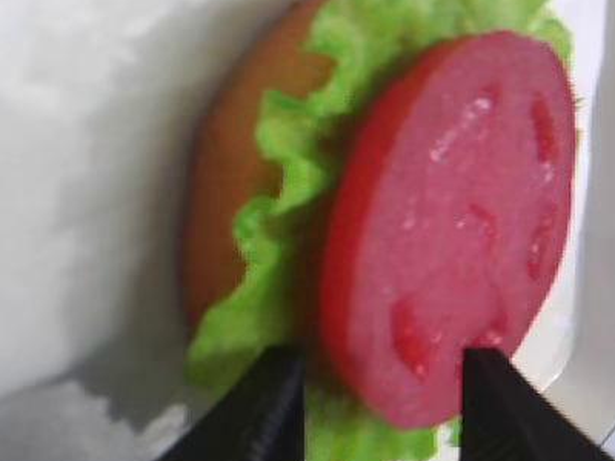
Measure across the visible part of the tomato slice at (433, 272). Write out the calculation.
Real span ~ 7.3 cm
Edge pixels: (384, 417), (514, 36)
Span in pixels = sqrt((514 - 384)**2 + (417 - 36)**2) = 403 px
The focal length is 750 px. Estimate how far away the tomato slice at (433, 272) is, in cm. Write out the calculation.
Depth = focal length * real span / span in pixels = 750 * 7.3 / 403 = 13.6 cm
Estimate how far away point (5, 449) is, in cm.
11.5
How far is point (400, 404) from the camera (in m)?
0.139
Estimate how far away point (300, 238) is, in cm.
11.9
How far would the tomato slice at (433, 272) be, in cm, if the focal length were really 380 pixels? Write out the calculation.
Depth = focal length * real span / span in pixels = 380 * 7.3 / 403 = 6.9 cm
